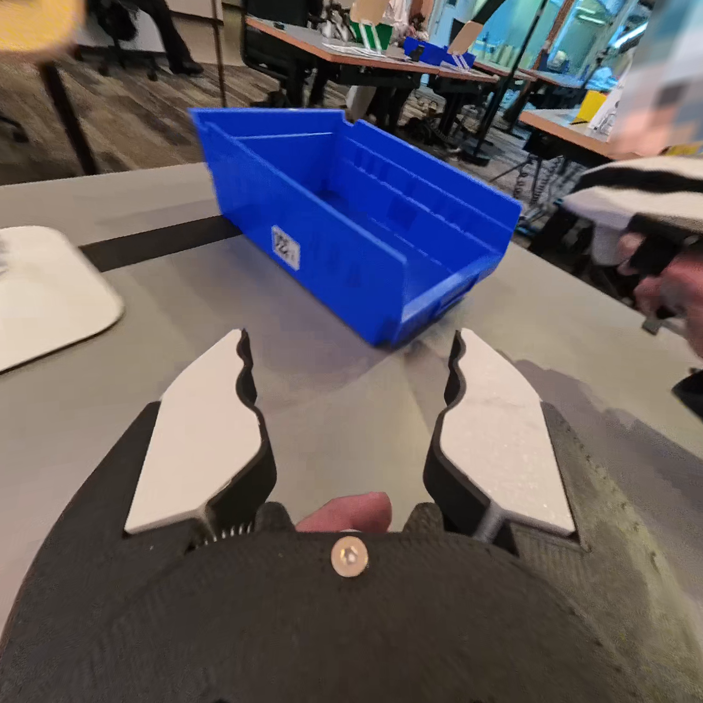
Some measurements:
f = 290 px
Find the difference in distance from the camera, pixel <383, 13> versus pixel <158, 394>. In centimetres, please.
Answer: The distance from the camera to pixel <383, 13> exceeds that to pixel <158, 394> by 171.8 cm.
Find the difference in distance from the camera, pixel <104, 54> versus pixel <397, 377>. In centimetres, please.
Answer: The distance from the camera to pixel <104, 54> exceeds that to pixel <397, 377> by 254.3 cm.
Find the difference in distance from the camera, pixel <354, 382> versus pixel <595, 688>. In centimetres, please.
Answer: The distance from the camera to pixel <354, 382> exceeds that to pixel <595, 688> by 21.3 cm.
